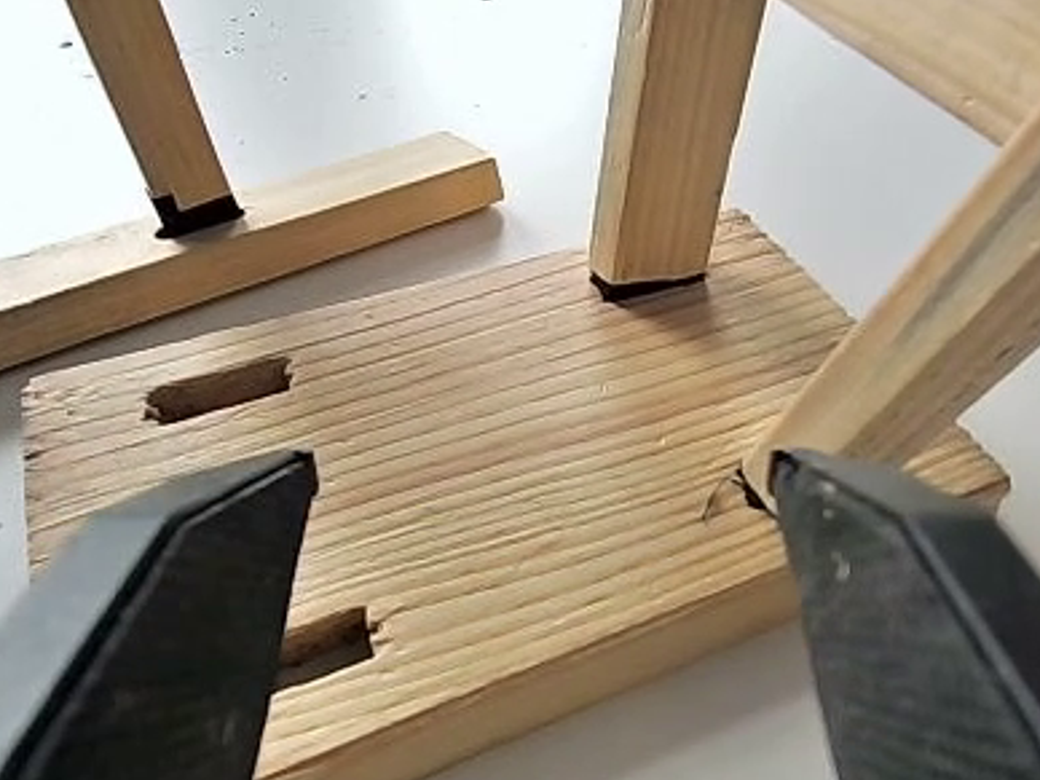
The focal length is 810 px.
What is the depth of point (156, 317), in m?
0.273
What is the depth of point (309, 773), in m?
0.162
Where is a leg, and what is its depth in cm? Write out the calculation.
Pixel: (690, 12)
Endpoints: (626, 1), (758, 23)
Apparent size = √((758 − 626)² + (23 − 1)²) = 134 px
Real size ≈ 3.5 cm
Distance = focal length × real size ÷ apparent size = 810 × 3.5 ÷ 134 = 21.2 cm
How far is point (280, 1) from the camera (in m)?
0.429
